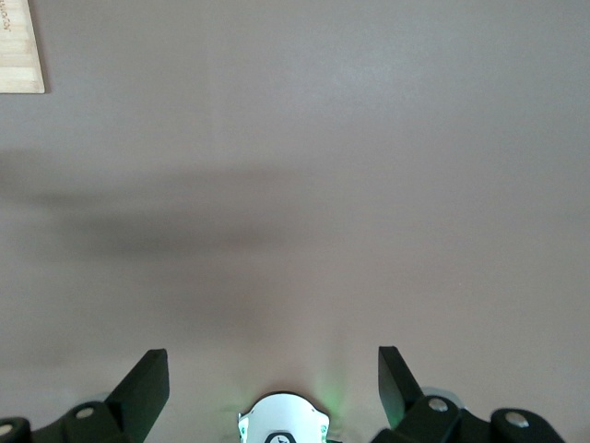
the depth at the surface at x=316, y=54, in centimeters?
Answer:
About 54.3 cm
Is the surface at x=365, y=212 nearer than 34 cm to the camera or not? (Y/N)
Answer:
N
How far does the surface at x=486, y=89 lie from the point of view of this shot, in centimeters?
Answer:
About 55.4 cm
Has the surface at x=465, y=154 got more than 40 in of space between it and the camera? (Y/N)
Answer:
N
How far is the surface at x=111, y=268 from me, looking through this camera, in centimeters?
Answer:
About 65.3 cm
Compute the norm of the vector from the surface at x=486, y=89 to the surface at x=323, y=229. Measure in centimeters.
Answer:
About 34.2 cm
